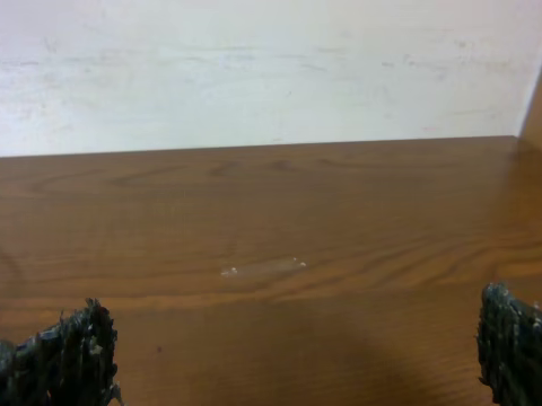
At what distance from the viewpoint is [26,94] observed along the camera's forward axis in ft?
1.769

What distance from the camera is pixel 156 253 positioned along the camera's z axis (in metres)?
0.381

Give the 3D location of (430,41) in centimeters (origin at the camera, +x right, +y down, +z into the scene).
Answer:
(25.1, -25.4, 55.8)

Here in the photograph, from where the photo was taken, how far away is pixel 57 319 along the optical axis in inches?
12.16

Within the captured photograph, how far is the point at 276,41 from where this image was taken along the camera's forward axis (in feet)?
1.759

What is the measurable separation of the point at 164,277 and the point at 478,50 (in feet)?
1.914

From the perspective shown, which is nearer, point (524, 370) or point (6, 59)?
point (524, 370)

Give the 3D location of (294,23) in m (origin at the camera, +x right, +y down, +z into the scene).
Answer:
(0.034, -0.261, 0.526)

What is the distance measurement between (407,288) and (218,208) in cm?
23.5

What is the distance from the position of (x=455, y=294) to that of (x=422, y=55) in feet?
1.338

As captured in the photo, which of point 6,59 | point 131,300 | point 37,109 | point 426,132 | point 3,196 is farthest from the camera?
point 426,132

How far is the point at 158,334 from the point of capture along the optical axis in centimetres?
29.4

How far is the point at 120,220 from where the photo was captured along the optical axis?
0.433 metres

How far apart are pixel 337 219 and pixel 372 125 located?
26.1 centimetres

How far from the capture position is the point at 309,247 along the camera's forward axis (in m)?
0.385

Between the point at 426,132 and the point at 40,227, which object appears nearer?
the point at 40,227

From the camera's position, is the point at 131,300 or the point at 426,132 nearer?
the point at 131,300

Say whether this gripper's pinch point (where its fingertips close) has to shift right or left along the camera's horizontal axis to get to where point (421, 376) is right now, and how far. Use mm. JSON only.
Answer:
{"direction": "right", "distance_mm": 105}

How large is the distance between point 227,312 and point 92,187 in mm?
298

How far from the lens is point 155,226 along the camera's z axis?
42.1cm

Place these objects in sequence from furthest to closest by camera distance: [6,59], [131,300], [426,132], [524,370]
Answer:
[426,132]
[6,59]
[131,300]
[524,370]

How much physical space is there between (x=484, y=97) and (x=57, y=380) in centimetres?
71.6

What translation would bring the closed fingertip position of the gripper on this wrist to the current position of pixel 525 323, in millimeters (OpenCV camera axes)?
(50, -9, -20)

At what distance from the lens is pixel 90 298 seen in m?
0.329

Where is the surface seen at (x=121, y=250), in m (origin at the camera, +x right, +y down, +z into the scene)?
(-0.153, 0.049, 0.384)

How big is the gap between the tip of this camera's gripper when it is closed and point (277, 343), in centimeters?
20.5

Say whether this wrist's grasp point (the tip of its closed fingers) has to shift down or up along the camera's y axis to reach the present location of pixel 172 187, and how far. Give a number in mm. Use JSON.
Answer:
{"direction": "up", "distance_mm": 55}
